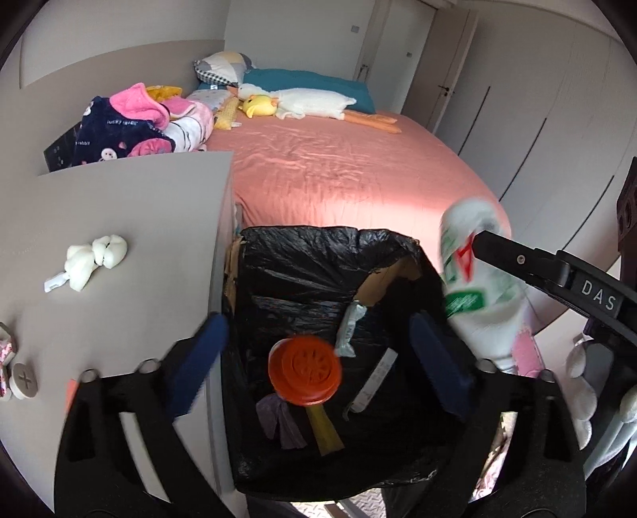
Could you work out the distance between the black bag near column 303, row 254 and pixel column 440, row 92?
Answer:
2.737 m
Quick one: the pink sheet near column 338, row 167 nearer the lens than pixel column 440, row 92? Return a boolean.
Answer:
true
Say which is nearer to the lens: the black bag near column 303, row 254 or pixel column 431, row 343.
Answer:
pixel column 431, row 343
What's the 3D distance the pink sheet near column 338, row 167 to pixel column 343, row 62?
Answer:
2.256 m
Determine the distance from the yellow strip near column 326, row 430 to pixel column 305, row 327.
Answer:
0.214 m
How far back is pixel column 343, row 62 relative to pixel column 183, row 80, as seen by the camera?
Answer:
1.177 m
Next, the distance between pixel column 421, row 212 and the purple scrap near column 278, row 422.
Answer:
0.877 m
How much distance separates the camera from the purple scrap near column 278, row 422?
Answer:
0.344 m
